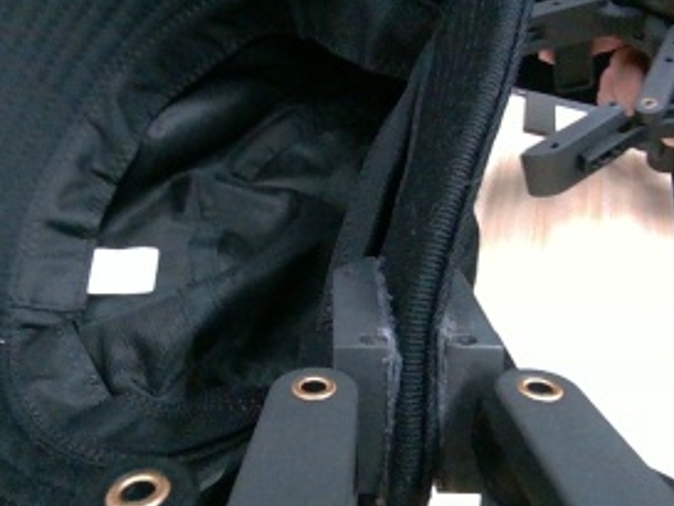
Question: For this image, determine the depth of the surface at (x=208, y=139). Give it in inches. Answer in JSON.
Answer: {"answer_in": 10.6}

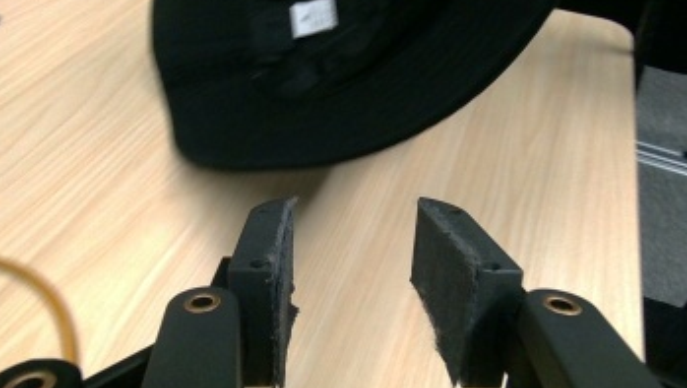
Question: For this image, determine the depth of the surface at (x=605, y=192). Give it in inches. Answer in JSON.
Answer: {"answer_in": 10.6}

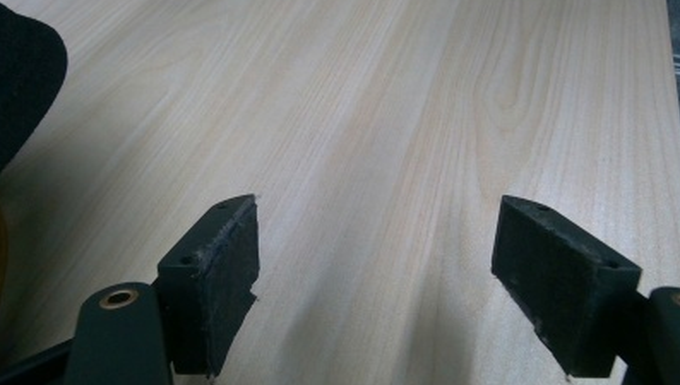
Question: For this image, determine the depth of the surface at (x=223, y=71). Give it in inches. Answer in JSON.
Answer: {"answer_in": 7.7}

